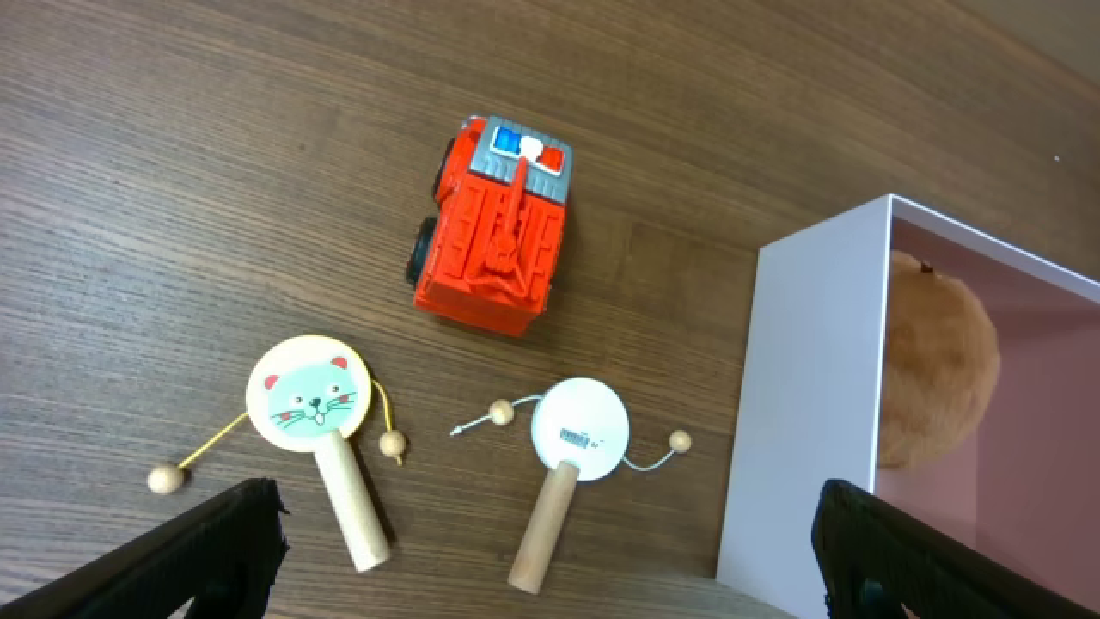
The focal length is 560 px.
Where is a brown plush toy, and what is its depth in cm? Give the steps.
Pixel: (941, 368)
Edge pixels: (935, 456), (947, 278)
Apparent size = sqrt((947 - 935)^2 + (456 - 278)^2) = 178 px
Real size ≈ 8.4 cm
Distance = focal length * real size / apparent size = 560 * 8.4 / 178 = 26.4 cm
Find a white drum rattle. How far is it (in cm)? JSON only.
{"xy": [581, 420], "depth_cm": 27.3}
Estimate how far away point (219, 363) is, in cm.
23.7
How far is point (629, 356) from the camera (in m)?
0.298
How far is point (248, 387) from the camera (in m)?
0.231
